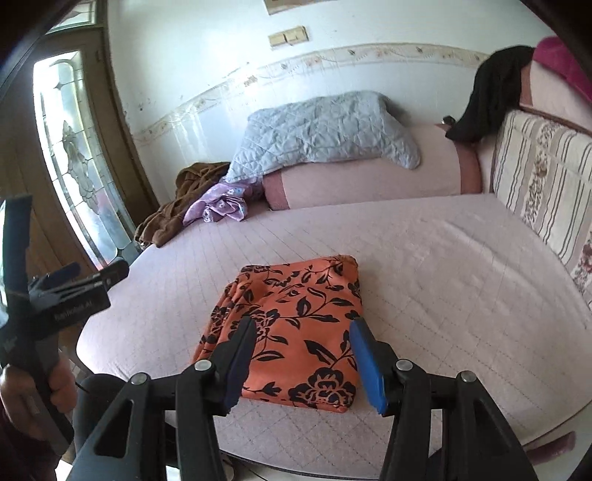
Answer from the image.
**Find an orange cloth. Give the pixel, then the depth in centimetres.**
x=292, y=326, 28 centimeters

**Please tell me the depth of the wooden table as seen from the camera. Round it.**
Not in the image

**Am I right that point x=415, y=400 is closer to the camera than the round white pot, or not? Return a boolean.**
No round white pot visible

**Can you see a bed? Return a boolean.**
True

